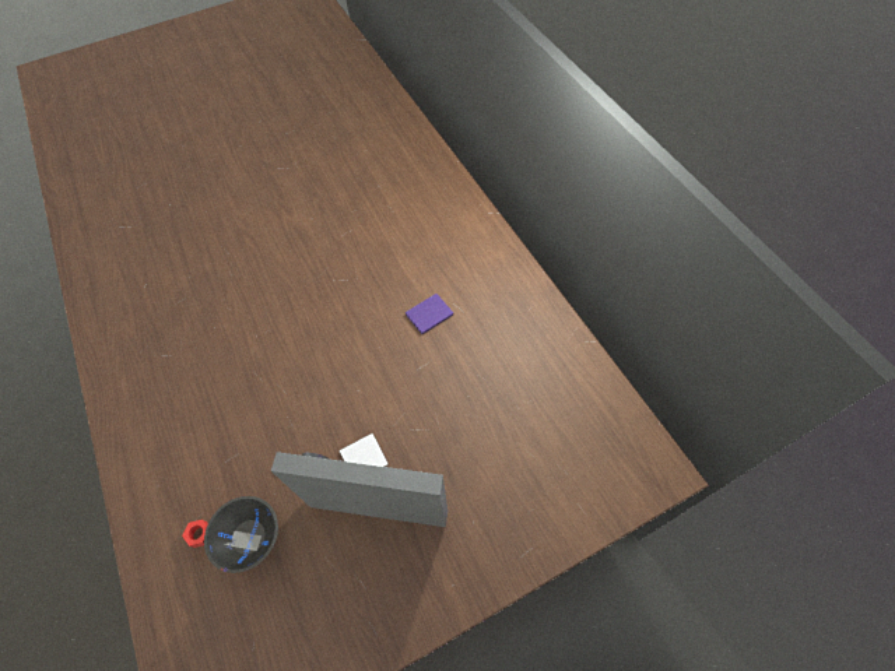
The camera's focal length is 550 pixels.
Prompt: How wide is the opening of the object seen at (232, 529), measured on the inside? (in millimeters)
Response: 93 mm

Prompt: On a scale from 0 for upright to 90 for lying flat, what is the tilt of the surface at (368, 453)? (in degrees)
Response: 90°

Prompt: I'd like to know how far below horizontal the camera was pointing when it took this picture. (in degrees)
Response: 60°

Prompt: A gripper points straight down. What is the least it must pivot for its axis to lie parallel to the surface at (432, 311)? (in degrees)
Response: 90°

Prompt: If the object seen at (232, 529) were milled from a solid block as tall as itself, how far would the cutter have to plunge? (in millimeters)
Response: 29 mm

